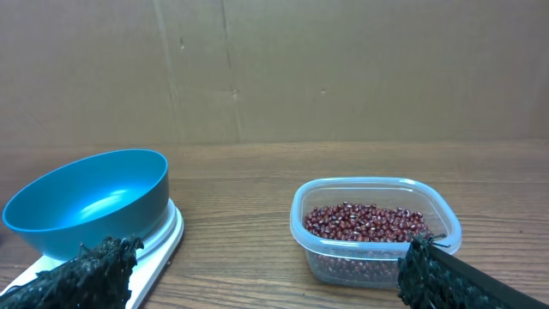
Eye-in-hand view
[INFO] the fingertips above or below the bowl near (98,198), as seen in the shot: below
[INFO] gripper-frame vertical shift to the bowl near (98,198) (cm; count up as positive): -14.6
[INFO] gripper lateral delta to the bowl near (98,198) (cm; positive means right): -24.3
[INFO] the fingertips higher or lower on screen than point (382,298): higher
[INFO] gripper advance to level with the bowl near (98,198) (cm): 25.0
